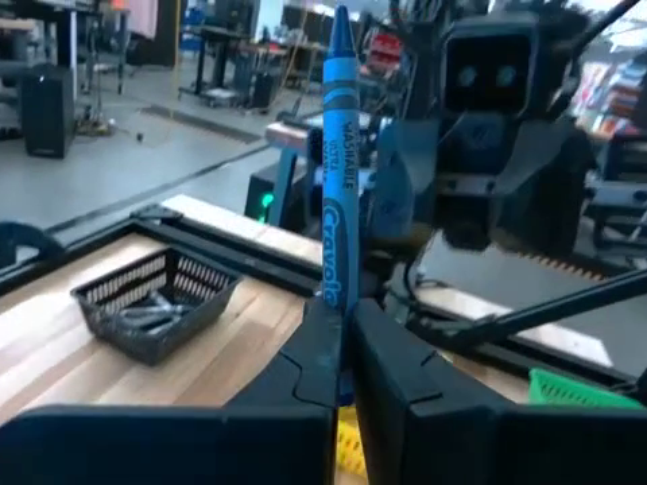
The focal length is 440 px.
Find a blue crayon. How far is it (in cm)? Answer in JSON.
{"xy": [343, 65], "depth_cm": 9.9}
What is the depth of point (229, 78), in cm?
570.0
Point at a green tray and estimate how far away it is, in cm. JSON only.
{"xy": [554, 391], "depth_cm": 46.6}
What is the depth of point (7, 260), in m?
0.547
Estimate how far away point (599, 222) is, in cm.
20.8
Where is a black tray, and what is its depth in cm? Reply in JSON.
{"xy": [196, 284], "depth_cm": 55.0}
